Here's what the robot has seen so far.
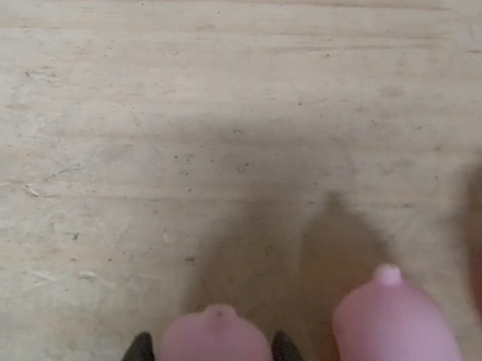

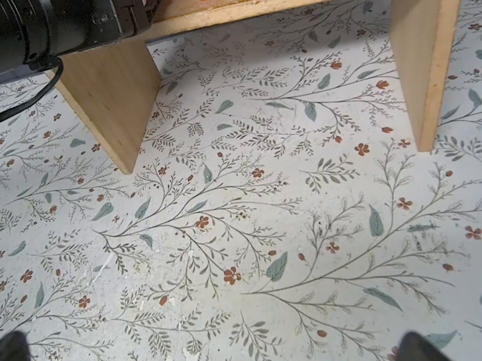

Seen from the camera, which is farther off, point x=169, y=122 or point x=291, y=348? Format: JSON {"value": "point x=169, y=122"}
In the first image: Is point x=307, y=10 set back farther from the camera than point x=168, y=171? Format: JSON {"value": true}
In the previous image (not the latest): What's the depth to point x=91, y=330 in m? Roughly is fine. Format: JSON {"value_m": 0.11}
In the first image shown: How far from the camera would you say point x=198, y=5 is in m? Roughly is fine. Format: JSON {"value_m": 0.15}
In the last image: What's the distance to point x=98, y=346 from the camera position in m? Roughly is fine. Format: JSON {"value_m": 0.40}
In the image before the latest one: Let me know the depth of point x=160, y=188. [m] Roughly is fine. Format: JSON {"value_m": 0.13}
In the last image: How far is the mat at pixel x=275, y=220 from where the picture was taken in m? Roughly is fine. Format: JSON {"value_m": 0.43}
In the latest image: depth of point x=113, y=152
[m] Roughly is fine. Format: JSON {"value_m": 0.49}
